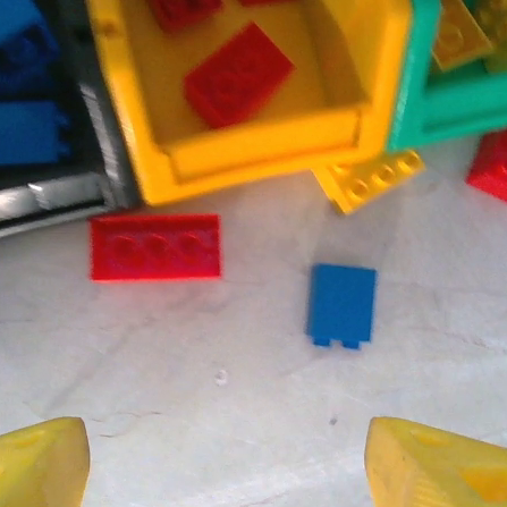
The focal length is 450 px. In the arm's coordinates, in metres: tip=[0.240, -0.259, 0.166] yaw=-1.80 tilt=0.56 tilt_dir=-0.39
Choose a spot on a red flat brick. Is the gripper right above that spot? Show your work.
Red flat brick: at (155, 247)
Where the gripper would land: (198, 367)
Offset right in the picture ≈ -0.021 m
Offset up in the picture ≈ 0.061 m
Picture right, in the arm's axes = (cos(yaw), sin(yaw)) = (cos(-1.80), sin(-1.80)) = (-0.227, -0.974)
Picture up, in the arm's axes = (-sin(yaw), cos(yaw)) = (0.974, -0.227)
Move = offset right × picture right + offset up × picture up = -0.021 × (-0.227, -0.974) + 0.061 × (0.974, -0.227) = (0.064, 0.007) m
Target = tip + move = (0.240, -0.259) + (0.064, 0.007) = (0.304, -0.252) m
Length of the move = √(0.064² + 0.007²) = 0.064 m
Lined up (within 0.02 m)? 0.064 ≥ 0.02, so no
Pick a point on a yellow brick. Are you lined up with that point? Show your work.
Yellow brick: at (369, 178)
Where the gripper would land: (198, 367)
Offset right in the picture ≈ 0.086 m
Offset up in the picture ≈ 0.097 m
Picture right, in the arm's axes = (cos(yaw), sin(yaw)) = (cos(-1.80), sin(-1.80)) = (-0.227, -0.974)
Picture up, in the arm's axes = (-sin(yaw), cos(yaw)) = (0.974, -0.227)
Move = offset right × picture right + offset up × picture up = 0.086 × (-0.227, -0.974) + 0.097 × (0.974, -0.227) = (0.075, -0.106) m
Target = tip + move = (0.240, -0.259) + (0.075, -0.106) = (0.315, -0.365) m
Length of the move = √(0.075² + (-0.106)²) = 0.130 m
Lined up (within 0.02 m)? 0.130 ≥ 0.02, so no
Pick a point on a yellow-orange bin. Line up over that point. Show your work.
Yellow-orange bin: at (253, 153)
Where the gripper would land: (198, 367)
Offset right in the picture ≈ 0.023 m
Offset up in the picture ≈ 0.102 m
Picture right, in the arm's axes = (cos(yaw), sin(yaw)) = (cos(-1.80), sin(-1.80)) = (-0.227, -0.974)
Picture up, in the arm's axes = (-sin(yaw), cos(yaw)) = (0.974, -0.227)
Move = offset right × picture right + offset up × picture up = 0.023 × (-0.227, -0.974) + 0.102 × (0.974, -0.227) = (0.094, -0.046) m
Target = tip + move = (0.240, -0.259) + (0.094, -0.046) = (0.334, -0.305) m
Length of the move = √(0.094² + (-0.046)²) = 0.105 m
Lined up before moving (within 0.02 m)? 0.105 ≥ 0.02, so no
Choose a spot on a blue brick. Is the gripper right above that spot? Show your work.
Blue brick: at (341, 305)
Where the gripper would land: (198, 367)
Offset right in the picture ≈ 0.073 m
Offset up in the picture ≈ 0.032 m
Picture right, in the arm's axes = (cos(yaw), sin(yaw)) = (cos(-1.80), sin(-1.80)) = (-0.227, -0.974)
Picture up, in the arm's axes = (-sin(yaw), cos(yaw)) = (0.974, -0.227)
Move = offset right × picture right + offset up × picture up = 0.073 × (-0.227, -0.974) + 0.032 × (0.974, -0.227) = (0.015, -0.078) m
Target = tip + move = (0.240, -0.259) + (0.015, -0.078) = (0.255, -0.337) m
Length of the move = √(0.015² + (-0.078)²) = 0.079 m
Lined up (within 0.02 m)? 0.079 ≥ 0.02, so no
